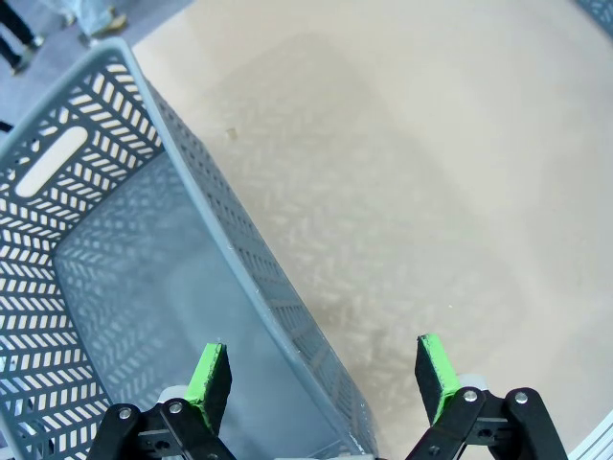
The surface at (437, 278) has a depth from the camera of 23.7 cm.
